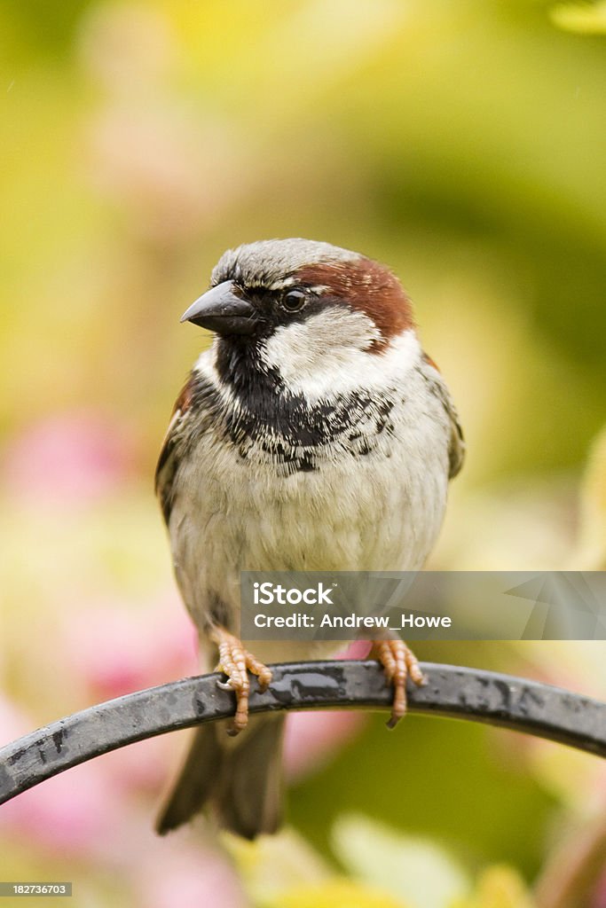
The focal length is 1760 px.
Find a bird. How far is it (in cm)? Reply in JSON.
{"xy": [296, 483], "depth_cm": 35.5}
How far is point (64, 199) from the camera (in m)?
0.475
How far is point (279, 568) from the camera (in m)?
0.363
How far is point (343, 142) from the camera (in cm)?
47.2
